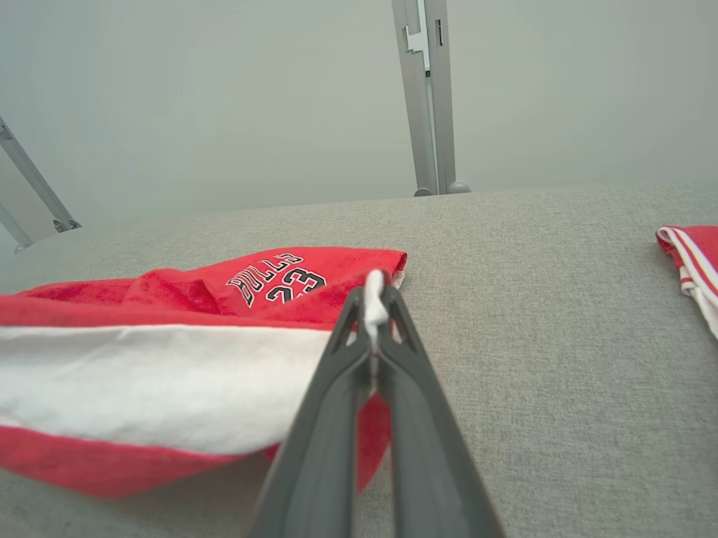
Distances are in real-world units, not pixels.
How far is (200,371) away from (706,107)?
729 millimetres

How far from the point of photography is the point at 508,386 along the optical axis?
0.646ft

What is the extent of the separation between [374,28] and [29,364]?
1.995 ft

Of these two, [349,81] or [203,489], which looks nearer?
[203,489]

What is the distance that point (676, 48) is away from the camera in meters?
0.479

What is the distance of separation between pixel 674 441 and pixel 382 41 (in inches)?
23.71

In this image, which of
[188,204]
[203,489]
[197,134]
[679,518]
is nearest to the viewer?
[679,518]

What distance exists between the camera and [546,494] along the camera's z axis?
15.6cm

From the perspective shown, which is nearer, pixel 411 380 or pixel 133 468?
pixel 411 380

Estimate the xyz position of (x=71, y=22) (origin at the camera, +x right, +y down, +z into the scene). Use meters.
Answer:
(-0.539, -0.464, 0.666)

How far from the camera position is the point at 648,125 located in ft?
1.785

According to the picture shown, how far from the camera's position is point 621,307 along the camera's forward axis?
222 mm

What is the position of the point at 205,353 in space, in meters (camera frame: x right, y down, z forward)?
(-0.048, 0.026, 0.115)

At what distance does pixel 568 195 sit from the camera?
35.6 centimetres

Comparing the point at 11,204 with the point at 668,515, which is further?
the point at 11,204

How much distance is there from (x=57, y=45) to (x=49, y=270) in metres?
0.553

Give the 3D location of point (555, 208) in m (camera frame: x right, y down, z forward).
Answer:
(0.180, -0.055, 0.335)

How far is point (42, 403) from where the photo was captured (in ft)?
0.389

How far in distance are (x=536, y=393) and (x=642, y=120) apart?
56.7 cm

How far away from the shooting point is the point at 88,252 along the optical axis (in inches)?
18.36

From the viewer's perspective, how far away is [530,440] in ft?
0.571

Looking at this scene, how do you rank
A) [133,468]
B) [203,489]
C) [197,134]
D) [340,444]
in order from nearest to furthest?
[340,444]
[133,468]
[203,489]
[197,134]
